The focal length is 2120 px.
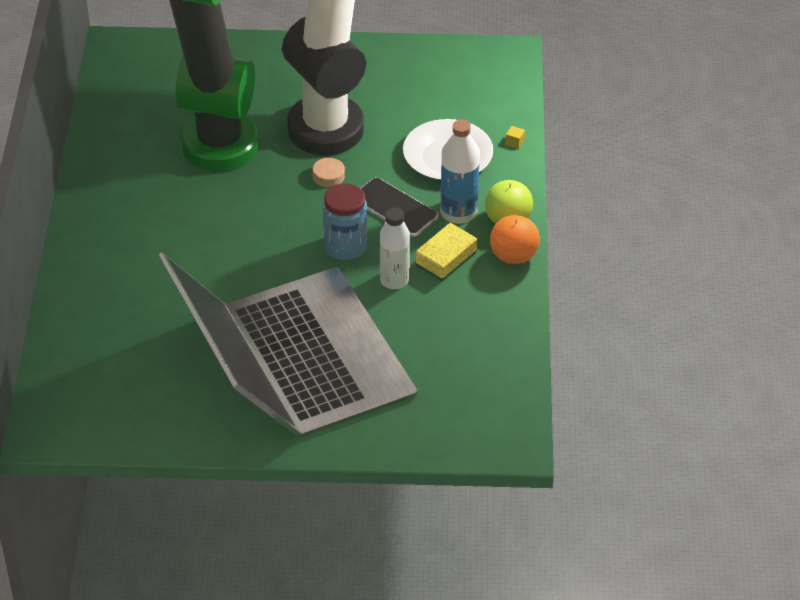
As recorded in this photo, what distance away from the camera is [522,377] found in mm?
3391

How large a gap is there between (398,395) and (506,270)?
34.1 cm

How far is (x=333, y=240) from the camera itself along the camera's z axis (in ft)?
11.607

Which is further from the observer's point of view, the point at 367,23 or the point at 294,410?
the point at 367,23

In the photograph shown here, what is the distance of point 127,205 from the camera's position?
366.1 cm

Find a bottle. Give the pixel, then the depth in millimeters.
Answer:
(394, 250), 3460 millimeters

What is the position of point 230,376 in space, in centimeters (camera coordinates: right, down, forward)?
(-25.2, 11.4, 315.9)

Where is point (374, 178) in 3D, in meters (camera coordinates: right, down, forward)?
(-0.044, -0.212, 3.699)

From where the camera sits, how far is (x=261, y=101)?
3.851 metres

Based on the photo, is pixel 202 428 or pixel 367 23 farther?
pixel 367 23

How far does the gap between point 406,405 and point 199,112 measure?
0.687 meters

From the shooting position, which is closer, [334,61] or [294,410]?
[294,410]

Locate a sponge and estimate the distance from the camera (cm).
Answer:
[446,252], 353.6 cm

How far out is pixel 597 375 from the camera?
431.7cm

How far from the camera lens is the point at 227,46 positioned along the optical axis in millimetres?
3542

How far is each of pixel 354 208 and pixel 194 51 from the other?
1.219 feet

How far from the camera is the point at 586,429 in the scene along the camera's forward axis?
4217mm

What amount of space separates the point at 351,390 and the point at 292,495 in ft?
2.599

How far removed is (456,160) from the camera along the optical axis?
3534mm
